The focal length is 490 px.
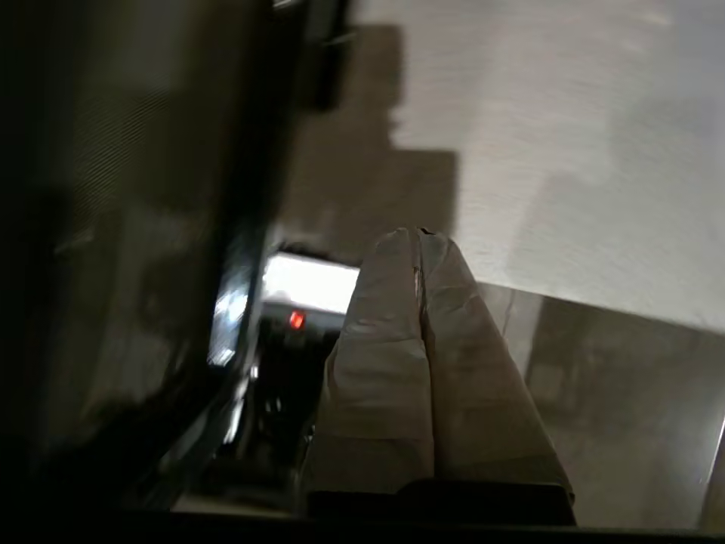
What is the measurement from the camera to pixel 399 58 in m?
0.334

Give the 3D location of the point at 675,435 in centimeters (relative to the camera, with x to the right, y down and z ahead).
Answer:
(26.3, 13.7, 40.3)

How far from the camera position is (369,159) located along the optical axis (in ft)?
1.138

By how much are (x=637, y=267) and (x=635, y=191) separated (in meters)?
0.054

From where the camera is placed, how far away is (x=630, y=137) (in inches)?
13.15

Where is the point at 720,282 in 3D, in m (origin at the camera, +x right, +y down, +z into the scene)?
(0.257, 0.007, 0.345)

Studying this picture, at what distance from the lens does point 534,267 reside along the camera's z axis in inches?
13.81

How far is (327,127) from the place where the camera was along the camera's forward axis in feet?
1.130

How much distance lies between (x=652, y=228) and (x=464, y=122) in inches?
6.03

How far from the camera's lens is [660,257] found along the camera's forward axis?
13.56 inches

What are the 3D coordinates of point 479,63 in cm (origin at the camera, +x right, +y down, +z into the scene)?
(8.0, -14.3, 33.2)

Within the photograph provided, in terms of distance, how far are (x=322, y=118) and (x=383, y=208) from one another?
0.076 meters

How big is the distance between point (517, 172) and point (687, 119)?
0.394 feet

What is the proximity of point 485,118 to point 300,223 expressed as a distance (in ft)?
0.490

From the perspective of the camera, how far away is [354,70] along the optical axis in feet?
1.106

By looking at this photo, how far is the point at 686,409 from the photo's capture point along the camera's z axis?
39.6cm

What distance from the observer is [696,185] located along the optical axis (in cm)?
33.6

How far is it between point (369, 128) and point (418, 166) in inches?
1.71
